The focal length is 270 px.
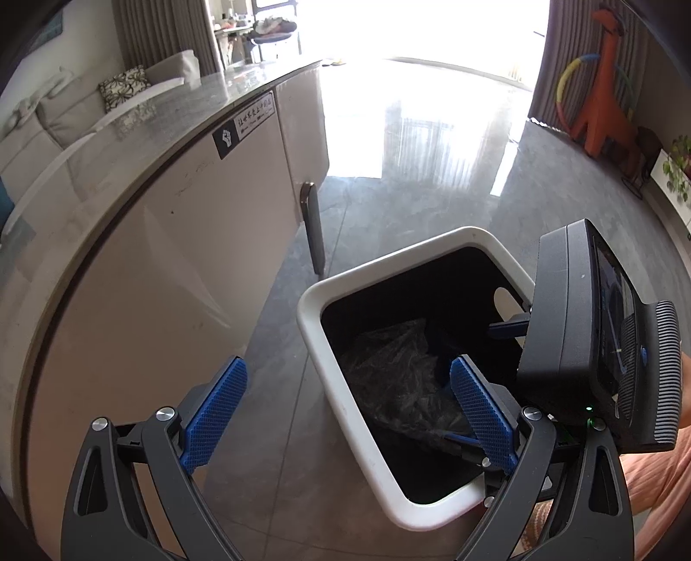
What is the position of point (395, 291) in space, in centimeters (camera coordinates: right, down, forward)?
(4.3, 0.1, 23.7)

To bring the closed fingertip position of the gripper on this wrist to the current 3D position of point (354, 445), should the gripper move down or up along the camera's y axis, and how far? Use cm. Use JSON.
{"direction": "down", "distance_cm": 6.1}

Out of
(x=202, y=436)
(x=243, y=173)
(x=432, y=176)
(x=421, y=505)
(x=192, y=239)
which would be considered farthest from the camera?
(x=432, y=176)

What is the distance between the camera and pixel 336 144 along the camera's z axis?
37.04 inches

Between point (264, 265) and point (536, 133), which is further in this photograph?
point (536, 133)

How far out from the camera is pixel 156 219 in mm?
137

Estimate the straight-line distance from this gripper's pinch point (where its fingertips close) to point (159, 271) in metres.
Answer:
0.138

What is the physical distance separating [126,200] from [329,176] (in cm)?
75.9

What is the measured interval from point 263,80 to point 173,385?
12.38 inches

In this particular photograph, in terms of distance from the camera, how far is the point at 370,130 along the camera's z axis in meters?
1.022

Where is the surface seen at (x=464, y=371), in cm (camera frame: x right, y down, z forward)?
(4.6, 3.2, 9.5)

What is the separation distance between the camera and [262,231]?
0.295m

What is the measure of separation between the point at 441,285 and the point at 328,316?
12.3 cm

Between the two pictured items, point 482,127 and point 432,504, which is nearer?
point 432,504

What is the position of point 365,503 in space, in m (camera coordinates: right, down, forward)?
(0.029, 0.341, 0.323)

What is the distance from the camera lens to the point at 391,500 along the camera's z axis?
122mm

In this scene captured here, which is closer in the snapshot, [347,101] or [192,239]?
[192,239]

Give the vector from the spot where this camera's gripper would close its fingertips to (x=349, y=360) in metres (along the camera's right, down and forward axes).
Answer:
(0.002, 0.043, 0.156)

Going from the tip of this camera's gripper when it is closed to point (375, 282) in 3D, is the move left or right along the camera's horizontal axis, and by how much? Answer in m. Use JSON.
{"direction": "right", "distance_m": 0.024}

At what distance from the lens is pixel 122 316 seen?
0.119 m

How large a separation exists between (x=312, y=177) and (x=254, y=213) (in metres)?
0.191

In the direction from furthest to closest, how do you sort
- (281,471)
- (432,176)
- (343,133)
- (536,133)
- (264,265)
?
(536,133) > (343,133) > (432,176) > (281,471) > (264,265)

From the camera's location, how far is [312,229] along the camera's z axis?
45.1 cm

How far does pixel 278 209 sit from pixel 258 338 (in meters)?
0.275

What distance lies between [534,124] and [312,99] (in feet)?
6.373

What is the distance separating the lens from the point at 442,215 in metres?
0.668

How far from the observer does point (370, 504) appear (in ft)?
1.056
